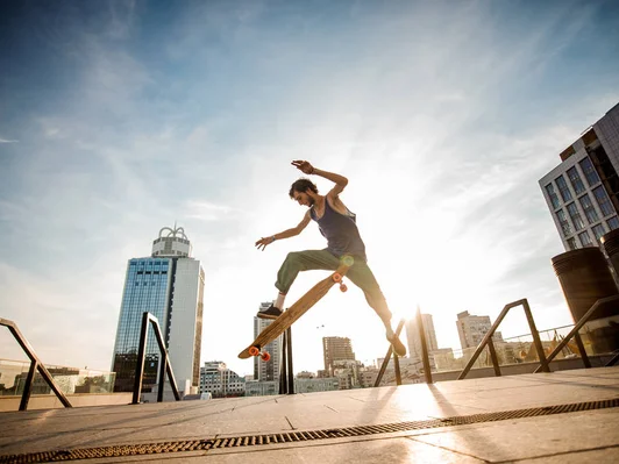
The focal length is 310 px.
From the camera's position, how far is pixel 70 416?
3381 mm

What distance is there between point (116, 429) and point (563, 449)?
260 cm

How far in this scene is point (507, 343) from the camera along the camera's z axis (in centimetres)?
1268

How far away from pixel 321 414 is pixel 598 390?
2099 millimetres

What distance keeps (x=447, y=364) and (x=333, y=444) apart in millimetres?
15685

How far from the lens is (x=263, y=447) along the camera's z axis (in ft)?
4.84

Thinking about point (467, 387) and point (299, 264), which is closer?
point (467, 387)

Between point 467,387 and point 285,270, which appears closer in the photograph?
point 467,387

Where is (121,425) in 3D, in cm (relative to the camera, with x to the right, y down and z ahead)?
(-148, 152, 248)

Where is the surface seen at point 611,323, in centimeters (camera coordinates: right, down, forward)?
(883, 270, 911)

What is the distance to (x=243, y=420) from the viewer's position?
238 centimetres

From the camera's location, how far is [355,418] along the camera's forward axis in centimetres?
206

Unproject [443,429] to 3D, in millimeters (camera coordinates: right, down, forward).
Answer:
(656, 966, 1525)

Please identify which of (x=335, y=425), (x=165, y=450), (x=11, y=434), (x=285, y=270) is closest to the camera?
(x=165, y=450)

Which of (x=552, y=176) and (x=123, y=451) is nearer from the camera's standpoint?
(x=123, y=451)

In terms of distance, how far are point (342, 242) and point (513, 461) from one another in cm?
398

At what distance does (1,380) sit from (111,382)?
6.99 m

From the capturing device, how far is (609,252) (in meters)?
8.96

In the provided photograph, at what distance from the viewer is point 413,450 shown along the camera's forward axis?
1.17m

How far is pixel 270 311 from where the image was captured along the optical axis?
15.9 ft

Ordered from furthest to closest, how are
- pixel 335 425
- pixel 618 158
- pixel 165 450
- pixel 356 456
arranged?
pixel 618 158
pixel 335 425
pixel 165 450
pixel 356 456

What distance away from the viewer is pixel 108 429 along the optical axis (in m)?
2.26

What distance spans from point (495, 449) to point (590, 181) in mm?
57797
